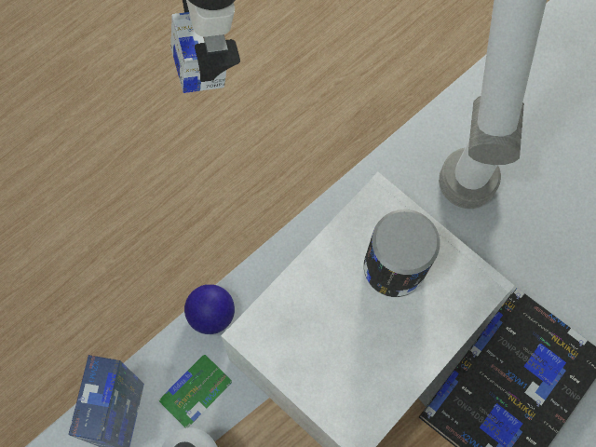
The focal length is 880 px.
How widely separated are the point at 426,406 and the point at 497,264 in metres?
0.225

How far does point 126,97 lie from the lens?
2264 mm

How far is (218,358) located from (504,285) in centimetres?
39.2

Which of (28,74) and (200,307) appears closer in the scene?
(200,307)

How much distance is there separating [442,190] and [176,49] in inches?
17.49

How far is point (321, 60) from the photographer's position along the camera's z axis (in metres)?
2.307

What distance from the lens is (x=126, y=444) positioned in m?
1.109

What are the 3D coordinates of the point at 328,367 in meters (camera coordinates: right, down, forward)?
(0.035, 0.166, 1.009)

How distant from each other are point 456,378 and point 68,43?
1.573m

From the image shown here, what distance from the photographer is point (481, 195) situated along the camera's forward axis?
121.9 cm

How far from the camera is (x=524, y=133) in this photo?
1289 millimetres

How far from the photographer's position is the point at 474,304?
1.036 m

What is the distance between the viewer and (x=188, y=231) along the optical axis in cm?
215.1

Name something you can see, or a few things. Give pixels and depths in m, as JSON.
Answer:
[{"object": "ball", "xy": [209, 309], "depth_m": 1.130}, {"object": "box", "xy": [106, 403], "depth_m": 0.974}, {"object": "can", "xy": [400, 252], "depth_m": 0.939}, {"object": "card", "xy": [195, 391], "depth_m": 1.160}]

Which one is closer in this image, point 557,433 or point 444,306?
point 444,306

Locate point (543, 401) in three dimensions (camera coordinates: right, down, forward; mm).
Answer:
(320, 233, 1142)

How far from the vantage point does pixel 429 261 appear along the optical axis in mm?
938

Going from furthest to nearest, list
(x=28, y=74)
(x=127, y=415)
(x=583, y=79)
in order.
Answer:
1. (x=28, y=74)
2. (x=583, y=79)
3. (x=127, y=415)
